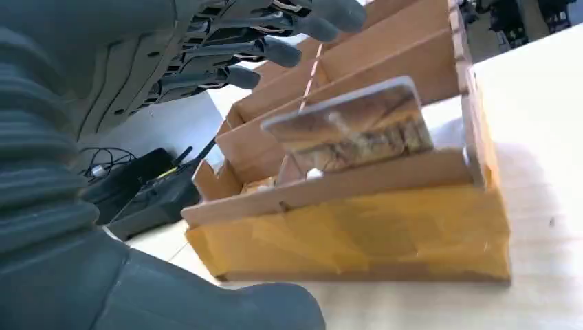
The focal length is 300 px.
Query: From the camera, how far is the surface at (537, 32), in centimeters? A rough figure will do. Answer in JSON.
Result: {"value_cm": 175}
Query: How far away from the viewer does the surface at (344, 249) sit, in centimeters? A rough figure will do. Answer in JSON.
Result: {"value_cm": 16}
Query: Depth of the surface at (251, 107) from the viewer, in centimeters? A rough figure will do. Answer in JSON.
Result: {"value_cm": 29}
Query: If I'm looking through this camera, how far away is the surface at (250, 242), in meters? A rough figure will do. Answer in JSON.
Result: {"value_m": 0.20}
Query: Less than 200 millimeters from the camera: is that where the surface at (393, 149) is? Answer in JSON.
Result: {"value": true}
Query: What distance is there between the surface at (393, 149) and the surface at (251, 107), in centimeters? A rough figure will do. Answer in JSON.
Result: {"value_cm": 19}
